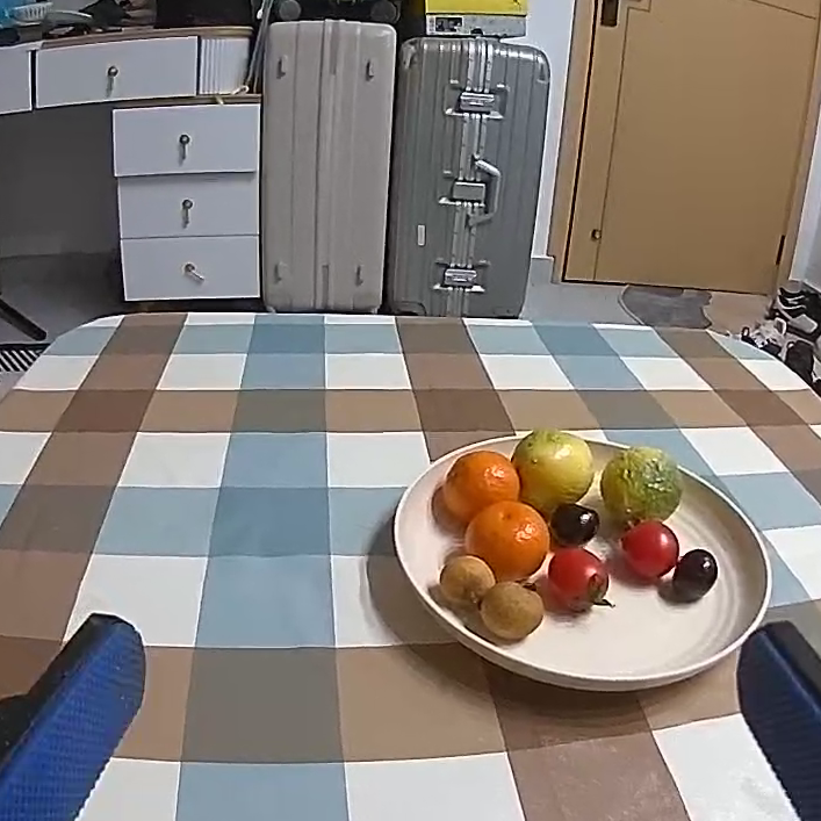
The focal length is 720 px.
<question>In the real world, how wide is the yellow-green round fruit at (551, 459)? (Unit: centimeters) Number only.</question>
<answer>4.2</answer>
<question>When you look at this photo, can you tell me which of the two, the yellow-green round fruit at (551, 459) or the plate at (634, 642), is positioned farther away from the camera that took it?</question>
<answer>yellow-green round fruit</answer>
